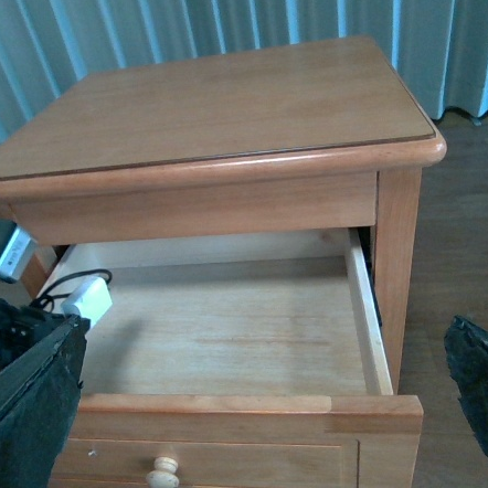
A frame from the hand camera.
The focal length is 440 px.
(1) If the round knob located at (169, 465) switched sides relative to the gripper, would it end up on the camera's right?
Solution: yes
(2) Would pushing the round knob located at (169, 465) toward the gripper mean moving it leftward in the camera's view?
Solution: no
